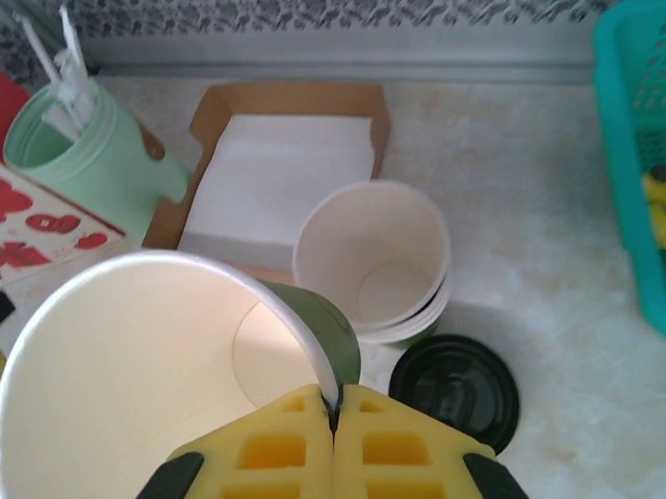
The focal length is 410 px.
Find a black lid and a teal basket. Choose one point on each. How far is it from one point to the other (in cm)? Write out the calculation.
Black lid: pixel (450, 376), depth ≈ 31.5 cm
Teal basket: pixel (630, 33), depth ≈ 30.7 cm
Gap across the image ≈ 29.4 cm
Depth gap = 31.5 - 30.7 = 0.8 cm
Distance = sqrt(gap across the image^2 + depth gap^2) = sqrt(29.4^2 + 0.8^2) = 29.4 cm
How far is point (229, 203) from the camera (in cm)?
45.7
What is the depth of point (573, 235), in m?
0.35
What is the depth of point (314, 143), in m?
0.46
